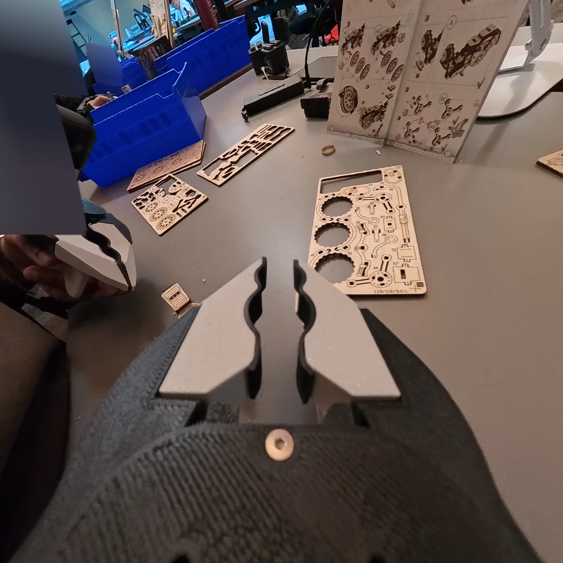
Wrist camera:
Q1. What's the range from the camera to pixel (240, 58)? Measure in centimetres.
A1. 77.2 cm.

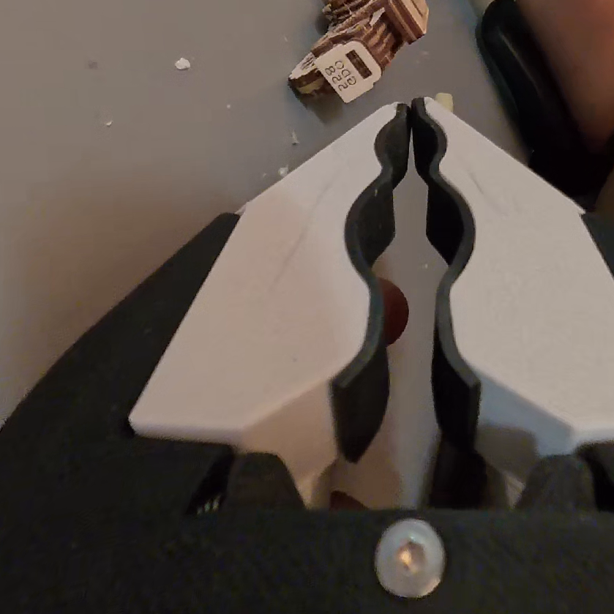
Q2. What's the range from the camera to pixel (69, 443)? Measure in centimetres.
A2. 7.4 cm.

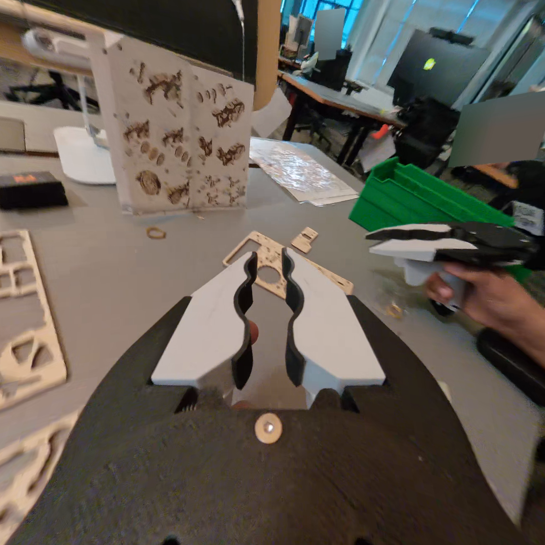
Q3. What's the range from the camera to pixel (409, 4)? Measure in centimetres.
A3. 496.1 cm.

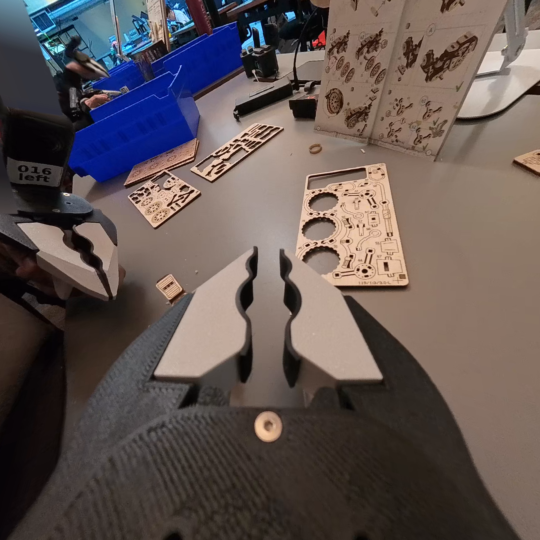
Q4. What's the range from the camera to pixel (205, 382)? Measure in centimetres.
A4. 6.3 cm.

